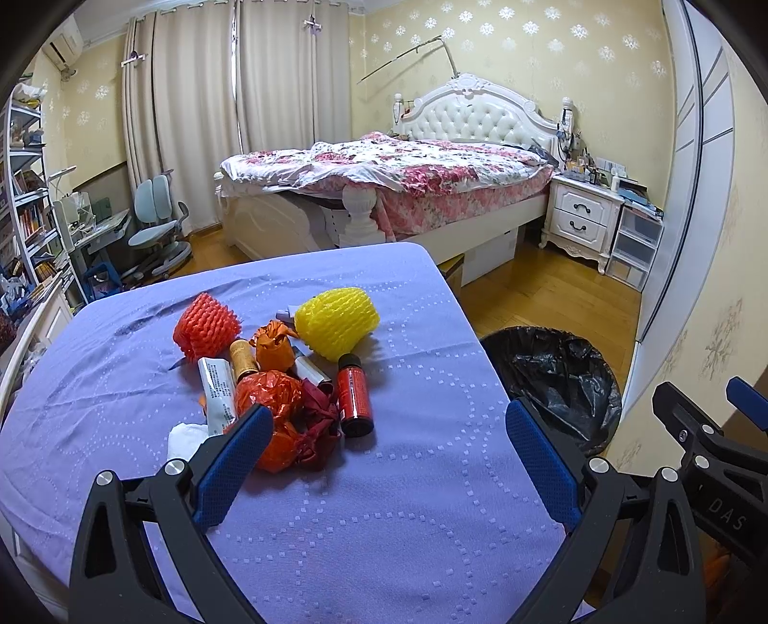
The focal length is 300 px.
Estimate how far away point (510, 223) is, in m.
1.469
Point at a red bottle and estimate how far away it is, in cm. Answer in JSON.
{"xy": [354, 393], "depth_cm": 21.0}
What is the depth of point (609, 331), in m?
1.158
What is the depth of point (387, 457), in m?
0.188
